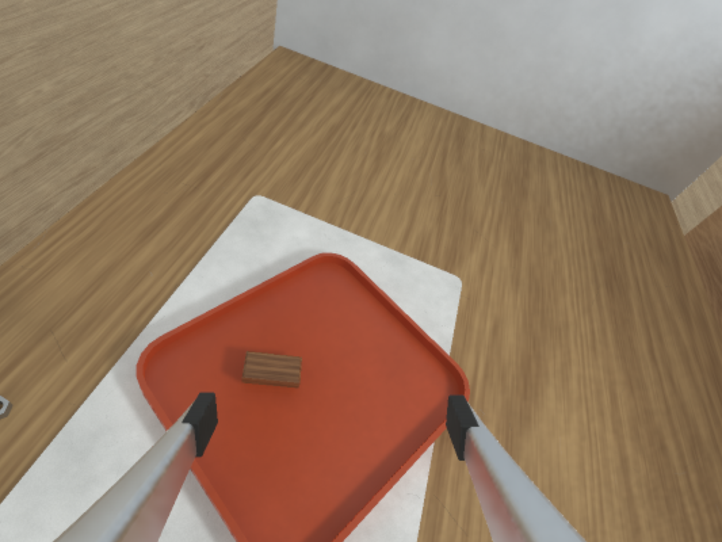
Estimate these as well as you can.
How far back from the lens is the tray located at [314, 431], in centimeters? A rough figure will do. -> 30cm
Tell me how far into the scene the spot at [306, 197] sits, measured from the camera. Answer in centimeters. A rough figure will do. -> 46cm
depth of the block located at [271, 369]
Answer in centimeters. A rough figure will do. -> 30cm
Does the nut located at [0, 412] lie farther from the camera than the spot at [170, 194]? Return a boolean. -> False
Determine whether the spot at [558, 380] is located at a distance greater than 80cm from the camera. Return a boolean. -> False
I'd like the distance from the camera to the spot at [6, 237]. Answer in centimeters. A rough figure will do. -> 115cm
